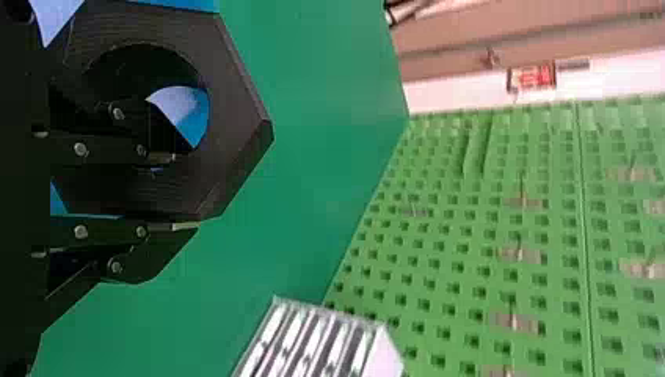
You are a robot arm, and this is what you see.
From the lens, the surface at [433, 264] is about 74cm away.
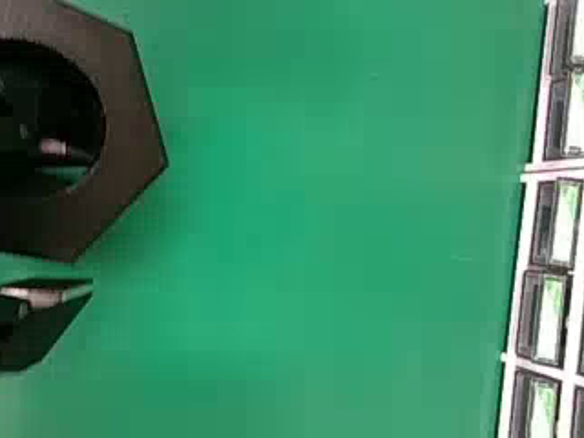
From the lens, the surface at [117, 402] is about 25cm away.
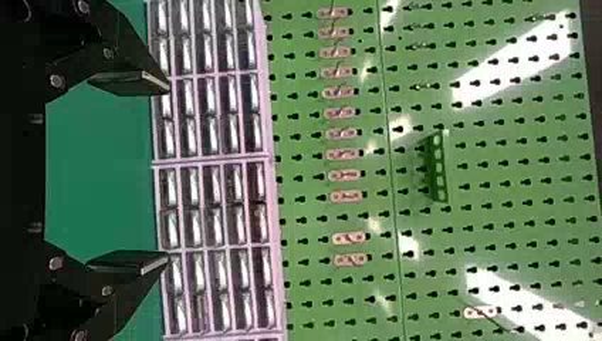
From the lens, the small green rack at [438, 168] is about 69cm away.
